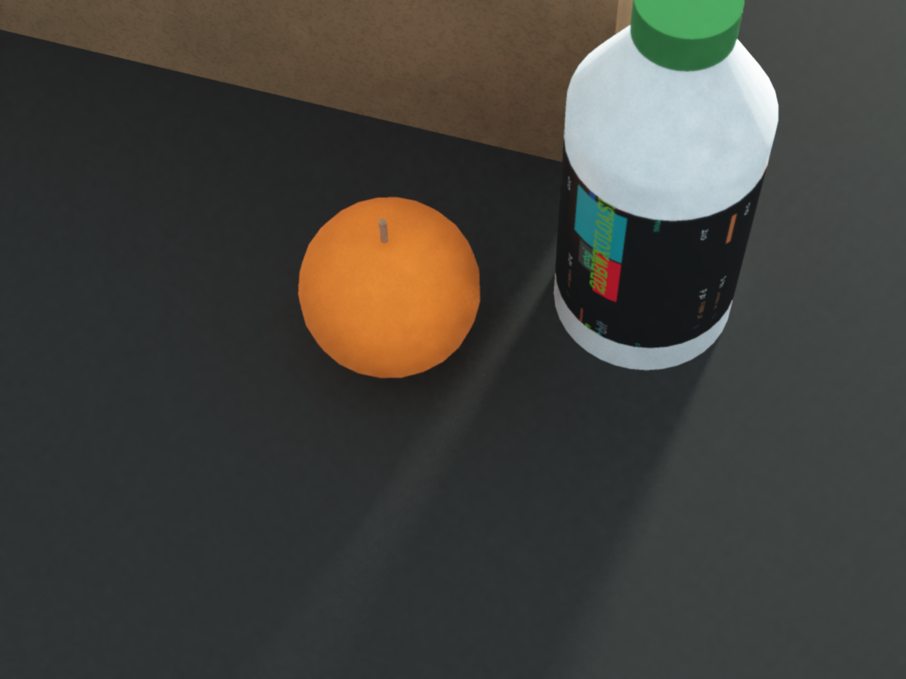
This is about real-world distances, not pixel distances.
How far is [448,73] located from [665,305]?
0.413 ft

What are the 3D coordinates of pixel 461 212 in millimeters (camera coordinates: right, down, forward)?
(3, -47, 559)

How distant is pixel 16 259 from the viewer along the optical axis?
552mm

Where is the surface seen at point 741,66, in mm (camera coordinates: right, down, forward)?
(82, -78, 428)

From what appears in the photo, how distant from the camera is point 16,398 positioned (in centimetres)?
52.2

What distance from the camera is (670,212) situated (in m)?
0.443

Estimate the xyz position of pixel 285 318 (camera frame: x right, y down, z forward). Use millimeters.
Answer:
(-60, -7, 536)

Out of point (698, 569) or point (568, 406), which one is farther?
point (568, 406)

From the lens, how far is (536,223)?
1.822 feet

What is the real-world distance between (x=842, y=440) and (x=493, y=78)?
0.578ft

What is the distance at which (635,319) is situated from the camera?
0.495 meters

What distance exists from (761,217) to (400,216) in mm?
145

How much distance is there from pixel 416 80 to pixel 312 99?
5.0 cm

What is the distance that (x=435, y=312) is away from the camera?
19.05 inches

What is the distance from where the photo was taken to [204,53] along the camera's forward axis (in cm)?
58.2

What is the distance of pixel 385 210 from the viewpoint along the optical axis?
0.493 metres

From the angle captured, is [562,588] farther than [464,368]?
No

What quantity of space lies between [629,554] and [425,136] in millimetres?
185

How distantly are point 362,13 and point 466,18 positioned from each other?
4.0 centimetres

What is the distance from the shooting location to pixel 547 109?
54.6 cm
